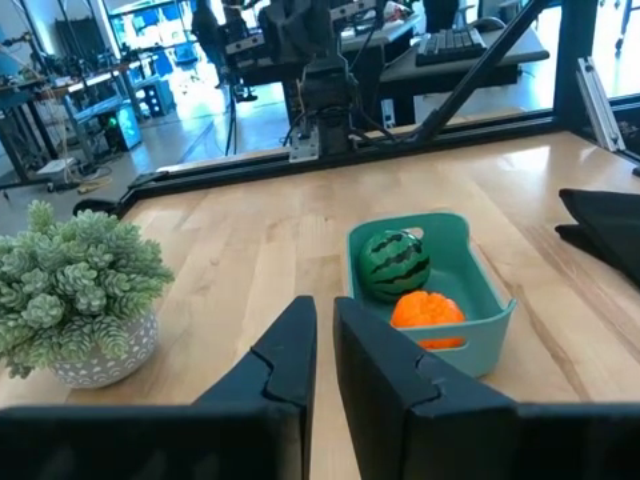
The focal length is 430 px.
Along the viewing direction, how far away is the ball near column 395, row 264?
34.3 centimeters

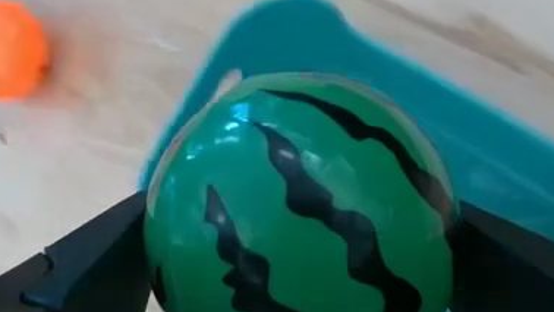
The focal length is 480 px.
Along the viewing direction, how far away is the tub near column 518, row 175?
17.6 centimeters

